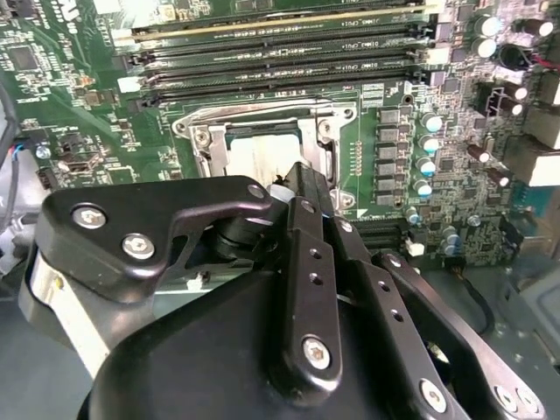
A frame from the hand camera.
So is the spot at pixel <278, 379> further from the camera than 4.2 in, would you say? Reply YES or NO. NO.
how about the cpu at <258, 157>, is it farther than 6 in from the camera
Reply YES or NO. YES.
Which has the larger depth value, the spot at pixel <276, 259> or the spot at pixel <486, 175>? The spot at pixel <486, 175> is further away.
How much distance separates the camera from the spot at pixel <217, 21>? About 6.6 in.
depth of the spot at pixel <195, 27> About 6.6 in.
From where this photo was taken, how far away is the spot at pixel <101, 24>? 6.7 in from the camera.
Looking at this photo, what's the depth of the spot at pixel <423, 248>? About 9.3 in.
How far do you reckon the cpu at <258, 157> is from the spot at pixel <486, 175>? It's about 5.4 in.
